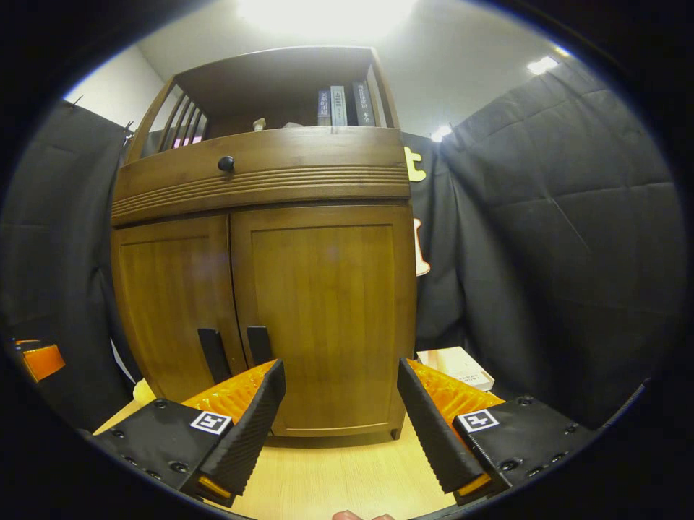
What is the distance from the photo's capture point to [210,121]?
606 millimetres

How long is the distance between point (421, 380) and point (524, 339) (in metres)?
0.863

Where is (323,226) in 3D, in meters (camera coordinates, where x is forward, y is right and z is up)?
(0.314, -0.032, 0.053)

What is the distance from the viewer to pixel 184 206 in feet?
0.950

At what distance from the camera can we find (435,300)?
100.4 cm

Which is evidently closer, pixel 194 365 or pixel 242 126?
pixel 194 365

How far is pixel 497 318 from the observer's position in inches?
30.59

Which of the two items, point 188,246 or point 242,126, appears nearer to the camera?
point 188,246

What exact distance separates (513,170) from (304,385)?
1015mm

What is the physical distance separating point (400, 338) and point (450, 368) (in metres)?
0.353

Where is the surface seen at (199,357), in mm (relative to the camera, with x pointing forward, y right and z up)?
(302, -249, -188)

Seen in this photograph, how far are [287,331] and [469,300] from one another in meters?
0.888

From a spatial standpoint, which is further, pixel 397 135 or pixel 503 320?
pixel 503 320

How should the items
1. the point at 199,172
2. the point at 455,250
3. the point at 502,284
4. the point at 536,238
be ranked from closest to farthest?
1. the point at 199,172
2. the point at 536,238
3. the point at 502,284
4. the point at 455,250

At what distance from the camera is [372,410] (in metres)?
0.348

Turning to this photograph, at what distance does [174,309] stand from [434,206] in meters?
1.103

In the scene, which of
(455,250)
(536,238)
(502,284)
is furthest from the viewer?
(455,250)

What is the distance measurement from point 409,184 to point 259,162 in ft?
0.755

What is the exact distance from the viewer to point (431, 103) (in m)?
1.081

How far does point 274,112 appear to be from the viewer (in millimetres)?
630

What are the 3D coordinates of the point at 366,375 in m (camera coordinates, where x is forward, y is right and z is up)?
(0.335, 0.034, -0.213)

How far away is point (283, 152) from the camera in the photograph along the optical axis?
1.009 ft

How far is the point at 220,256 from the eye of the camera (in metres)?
0.302
